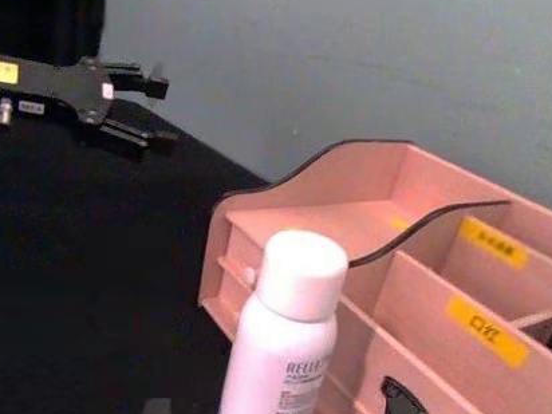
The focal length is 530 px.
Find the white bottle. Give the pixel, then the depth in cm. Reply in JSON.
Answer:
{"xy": [279, 369], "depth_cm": 21.7}

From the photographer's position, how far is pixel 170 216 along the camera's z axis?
1.812ft

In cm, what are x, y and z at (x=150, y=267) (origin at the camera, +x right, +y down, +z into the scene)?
(-10.8, 5.2, 45.0)

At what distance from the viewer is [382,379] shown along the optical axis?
0.270 meters

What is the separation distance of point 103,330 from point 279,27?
0.453 meters

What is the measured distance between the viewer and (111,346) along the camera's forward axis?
34.8cm

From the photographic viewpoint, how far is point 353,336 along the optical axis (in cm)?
28.7

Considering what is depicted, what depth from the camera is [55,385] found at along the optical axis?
0.306 meters

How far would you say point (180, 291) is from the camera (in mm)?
428

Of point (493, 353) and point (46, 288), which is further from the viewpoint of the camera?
point (46, 288)

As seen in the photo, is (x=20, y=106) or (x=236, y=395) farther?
(x=20, y=106)

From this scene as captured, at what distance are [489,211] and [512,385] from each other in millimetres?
140

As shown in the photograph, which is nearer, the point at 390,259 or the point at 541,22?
the point at 390,259

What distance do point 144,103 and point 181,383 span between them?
0.692 meters

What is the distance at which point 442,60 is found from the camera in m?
0.515

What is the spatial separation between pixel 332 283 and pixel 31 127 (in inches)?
24.70

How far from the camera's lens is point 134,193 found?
58.7 centimetres

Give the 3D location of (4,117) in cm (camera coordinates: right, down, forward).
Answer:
(-19.5, -6.5, 37.6)
